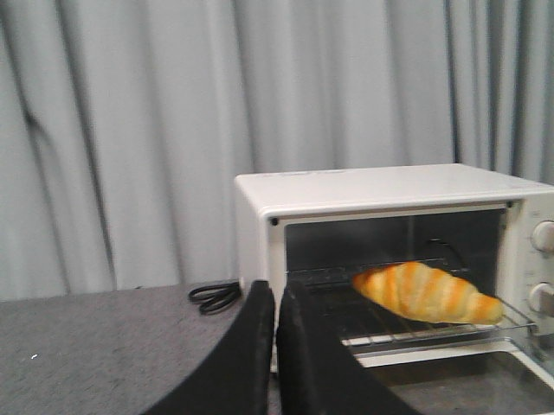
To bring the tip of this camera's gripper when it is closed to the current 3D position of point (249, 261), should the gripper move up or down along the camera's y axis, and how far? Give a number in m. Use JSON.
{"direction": "down", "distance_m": 0.050}

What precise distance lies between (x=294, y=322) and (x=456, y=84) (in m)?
0.793

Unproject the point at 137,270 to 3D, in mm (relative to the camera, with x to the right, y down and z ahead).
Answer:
(-230, 131, 703)

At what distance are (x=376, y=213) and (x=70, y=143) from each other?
1.520 feet

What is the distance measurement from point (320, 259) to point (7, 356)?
16.44 inches

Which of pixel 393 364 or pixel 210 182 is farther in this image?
pixel 210 182

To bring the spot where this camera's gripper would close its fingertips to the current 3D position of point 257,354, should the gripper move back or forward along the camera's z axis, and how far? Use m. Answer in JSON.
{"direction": "back", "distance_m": 0.039}

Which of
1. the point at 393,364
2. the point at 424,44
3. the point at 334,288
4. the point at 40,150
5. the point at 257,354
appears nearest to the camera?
the point at 257,354

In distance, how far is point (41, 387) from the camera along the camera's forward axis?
1.552ft

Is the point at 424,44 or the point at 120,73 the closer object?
the point at 120,73

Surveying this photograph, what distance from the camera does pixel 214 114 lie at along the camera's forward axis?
69.5 centimetres

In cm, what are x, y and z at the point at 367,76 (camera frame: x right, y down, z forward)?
(15.0, -19.0, 71.4)

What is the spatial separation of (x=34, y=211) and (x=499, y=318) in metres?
0.642

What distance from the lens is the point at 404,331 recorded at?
0.493 m

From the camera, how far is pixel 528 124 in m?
0.827

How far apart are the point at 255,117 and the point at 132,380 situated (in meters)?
0.432

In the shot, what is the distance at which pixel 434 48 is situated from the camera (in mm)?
756

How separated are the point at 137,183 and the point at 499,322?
526mm

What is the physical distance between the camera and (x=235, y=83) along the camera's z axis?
2.207ft

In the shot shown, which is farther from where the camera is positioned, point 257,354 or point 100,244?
point 100,244

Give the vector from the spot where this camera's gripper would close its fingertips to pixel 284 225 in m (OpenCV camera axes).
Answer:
(0.007, 0.002, 0.306)

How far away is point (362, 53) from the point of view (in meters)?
0.706

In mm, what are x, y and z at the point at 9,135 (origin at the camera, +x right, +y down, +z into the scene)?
(-391, -80, 628)

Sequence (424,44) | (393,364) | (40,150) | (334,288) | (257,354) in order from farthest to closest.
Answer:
1. (424,44)
2. (40,150)
3. (334,288)
4. (393,364)
5. (257,354)

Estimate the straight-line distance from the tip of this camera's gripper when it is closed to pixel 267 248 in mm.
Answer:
303

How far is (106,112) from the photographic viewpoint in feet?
2.110

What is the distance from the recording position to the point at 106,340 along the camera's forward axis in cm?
56.4
